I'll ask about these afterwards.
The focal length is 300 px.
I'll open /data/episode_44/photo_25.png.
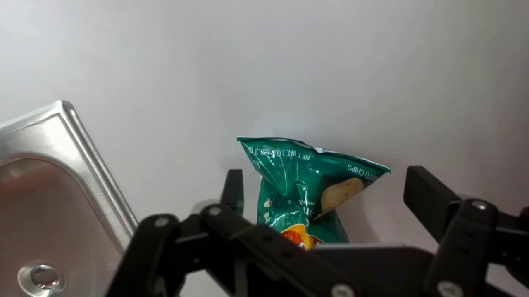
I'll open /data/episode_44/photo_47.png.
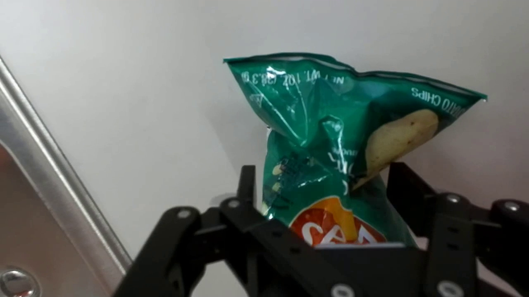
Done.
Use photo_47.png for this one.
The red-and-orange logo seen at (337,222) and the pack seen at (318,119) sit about 2.1 inches from each other.
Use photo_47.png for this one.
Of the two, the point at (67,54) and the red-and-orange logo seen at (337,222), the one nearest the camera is the red-and-orange logo seen at (337,222).
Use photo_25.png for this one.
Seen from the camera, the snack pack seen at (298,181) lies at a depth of 9.3 inches.
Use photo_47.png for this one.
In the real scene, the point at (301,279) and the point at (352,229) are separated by 3.3 inches, point to point.
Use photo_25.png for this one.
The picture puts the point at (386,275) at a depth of 3.2 inches.
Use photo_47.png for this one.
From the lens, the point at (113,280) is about 9.4 inches away.
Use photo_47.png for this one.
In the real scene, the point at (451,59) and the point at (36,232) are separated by 12.7 inches, point to point.
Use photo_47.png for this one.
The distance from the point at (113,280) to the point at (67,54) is 6.8 inches.
